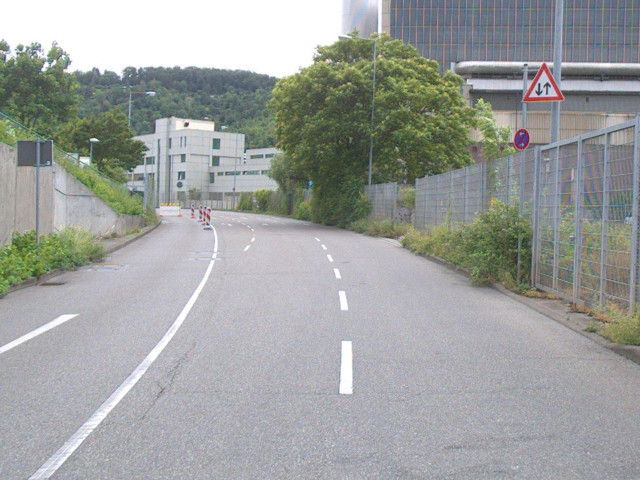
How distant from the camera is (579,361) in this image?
27.3 ft

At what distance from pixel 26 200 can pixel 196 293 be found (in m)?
9.26

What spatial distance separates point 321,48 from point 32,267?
123 ft

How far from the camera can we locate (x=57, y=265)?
784 inches

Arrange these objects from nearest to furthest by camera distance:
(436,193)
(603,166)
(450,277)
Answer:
(603,166)
(450,277)
(436,193)

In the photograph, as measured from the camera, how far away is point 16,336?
33.0 ft

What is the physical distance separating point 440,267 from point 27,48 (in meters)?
28.6

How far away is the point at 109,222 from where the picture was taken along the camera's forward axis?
114ft

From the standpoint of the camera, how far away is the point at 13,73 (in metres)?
40.0

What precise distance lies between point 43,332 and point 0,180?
416 inches

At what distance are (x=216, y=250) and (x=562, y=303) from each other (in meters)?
17.7

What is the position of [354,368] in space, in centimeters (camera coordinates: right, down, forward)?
(34, 121, 787)

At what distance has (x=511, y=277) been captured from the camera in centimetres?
1542

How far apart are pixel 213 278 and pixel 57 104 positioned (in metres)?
26.6

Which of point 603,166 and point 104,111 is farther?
point 104,111

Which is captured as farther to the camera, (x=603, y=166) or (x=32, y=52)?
(x=32, y=52)

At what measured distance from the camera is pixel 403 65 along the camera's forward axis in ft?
167

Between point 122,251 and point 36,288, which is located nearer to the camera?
point 36,288

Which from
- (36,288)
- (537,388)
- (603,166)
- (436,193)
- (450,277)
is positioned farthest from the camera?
(436,193)

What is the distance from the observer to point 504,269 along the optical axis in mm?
16315

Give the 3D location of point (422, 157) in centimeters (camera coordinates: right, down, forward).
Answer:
(737, -569, 5712)

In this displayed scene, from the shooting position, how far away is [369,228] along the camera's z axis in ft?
145

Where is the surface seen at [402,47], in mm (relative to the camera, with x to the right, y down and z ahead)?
(5546, -12346, 52920)
